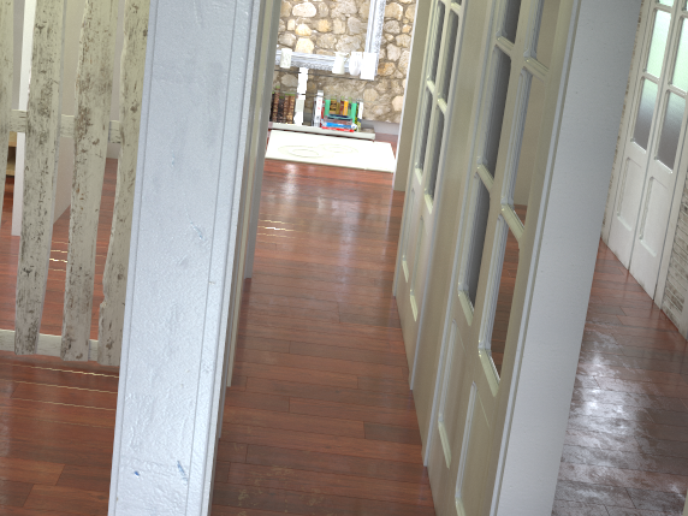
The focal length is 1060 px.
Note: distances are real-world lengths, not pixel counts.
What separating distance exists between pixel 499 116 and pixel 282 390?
1558 millimetres

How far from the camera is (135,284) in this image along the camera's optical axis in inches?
53.5

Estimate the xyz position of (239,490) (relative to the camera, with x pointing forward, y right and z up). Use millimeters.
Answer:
(3782, -361, -793)

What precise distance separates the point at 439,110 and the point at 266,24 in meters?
1.13

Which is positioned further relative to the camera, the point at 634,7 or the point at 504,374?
the point at 504,374

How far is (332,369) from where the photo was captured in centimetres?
481

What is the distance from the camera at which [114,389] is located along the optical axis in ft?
14.3

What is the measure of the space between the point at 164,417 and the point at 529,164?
6739 mm

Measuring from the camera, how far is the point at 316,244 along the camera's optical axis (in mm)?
6470

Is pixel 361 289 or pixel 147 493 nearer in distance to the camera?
pixel 147 493

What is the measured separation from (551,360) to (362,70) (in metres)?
6.86

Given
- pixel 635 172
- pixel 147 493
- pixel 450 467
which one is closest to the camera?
pixel 147 493

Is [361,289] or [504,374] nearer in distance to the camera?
[504,374]

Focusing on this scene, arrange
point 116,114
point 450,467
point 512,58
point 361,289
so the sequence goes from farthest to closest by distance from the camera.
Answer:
point 116,114
point 361,289
point 450,467
point 512,58

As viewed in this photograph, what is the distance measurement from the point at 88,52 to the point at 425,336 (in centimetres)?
179

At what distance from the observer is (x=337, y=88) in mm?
9720

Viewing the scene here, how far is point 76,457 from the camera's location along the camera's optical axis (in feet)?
12.6

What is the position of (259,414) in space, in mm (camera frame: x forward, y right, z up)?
(4322, -339, -615)

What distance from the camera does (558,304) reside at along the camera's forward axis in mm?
2666

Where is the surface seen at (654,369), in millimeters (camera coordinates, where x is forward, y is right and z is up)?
(5293, 1487, -526)

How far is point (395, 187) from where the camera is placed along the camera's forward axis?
26.0 ft

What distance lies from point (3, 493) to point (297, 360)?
1614 millimetres

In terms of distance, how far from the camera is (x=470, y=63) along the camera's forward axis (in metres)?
3.96
